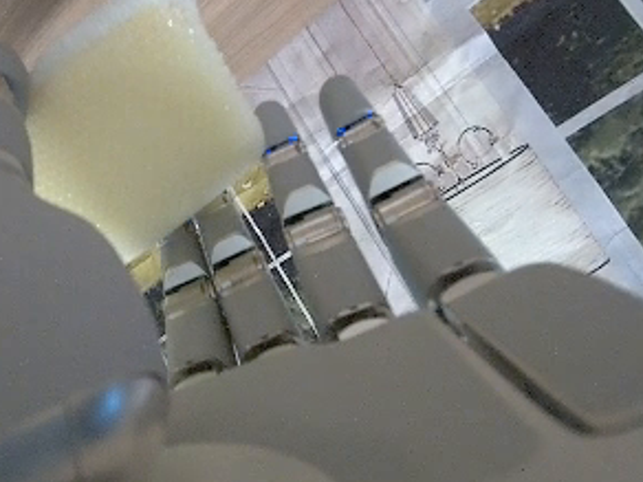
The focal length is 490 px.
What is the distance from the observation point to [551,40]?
0.465 m

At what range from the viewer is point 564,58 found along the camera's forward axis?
0.464 meters

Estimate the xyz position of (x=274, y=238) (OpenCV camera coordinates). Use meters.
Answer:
(-0.053, -0.002, 0.528)

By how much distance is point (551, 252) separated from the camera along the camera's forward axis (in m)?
0.479

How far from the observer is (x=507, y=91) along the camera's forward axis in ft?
1.550

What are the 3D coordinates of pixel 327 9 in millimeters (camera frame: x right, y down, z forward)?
(1, -206, 492)

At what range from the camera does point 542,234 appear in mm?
478

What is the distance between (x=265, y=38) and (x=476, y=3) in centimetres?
18.1

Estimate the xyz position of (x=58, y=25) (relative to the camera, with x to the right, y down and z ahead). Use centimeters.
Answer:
(-14.0, -10.8, 23.6)

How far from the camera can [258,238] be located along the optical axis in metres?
0.531

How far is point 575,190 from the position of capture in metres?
0.469

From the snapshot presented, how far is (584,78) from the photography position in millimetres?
462

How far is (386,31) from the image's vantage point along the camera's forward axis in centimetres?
48.7
